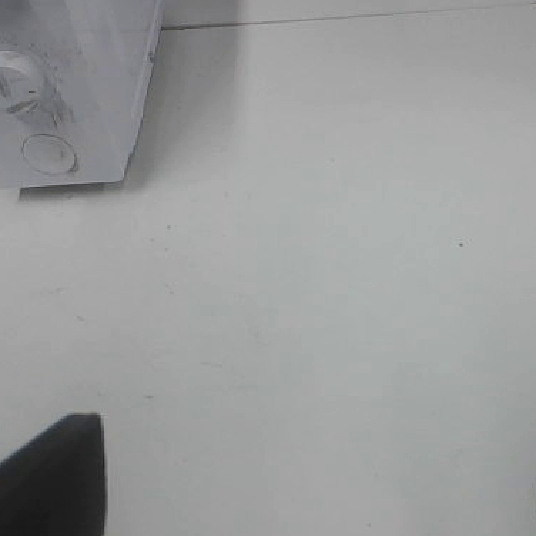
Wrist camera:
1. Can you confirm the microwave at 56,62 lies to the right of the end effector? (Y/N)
N
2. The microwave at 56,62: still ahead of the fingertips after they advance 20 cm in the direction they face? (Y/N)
Y
